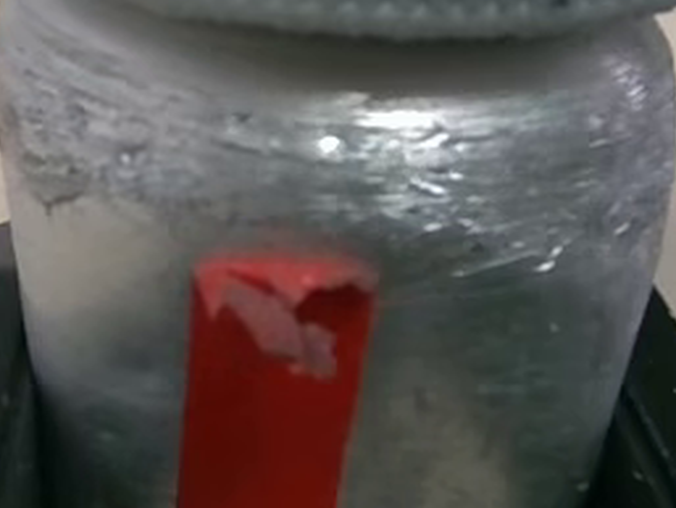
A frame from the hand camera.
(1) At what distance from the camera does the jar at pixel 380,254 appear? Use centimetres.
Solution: 5.8 centimetres
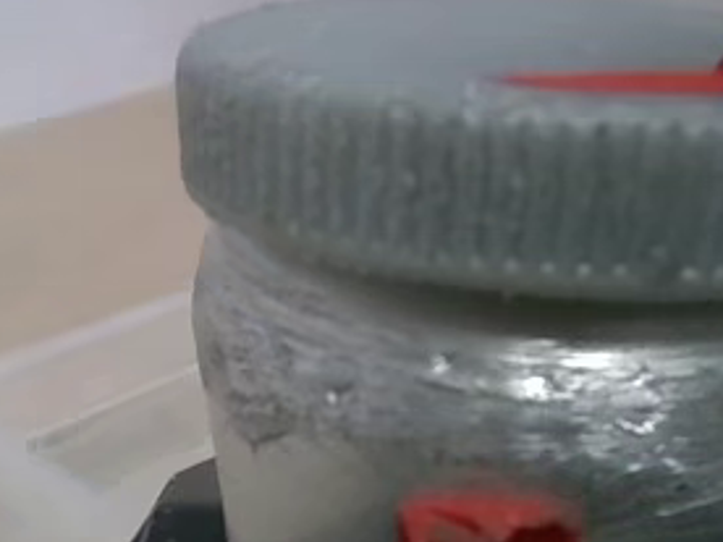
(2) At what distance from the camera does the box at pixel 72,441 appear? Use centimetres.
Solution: 29.3 centimetres
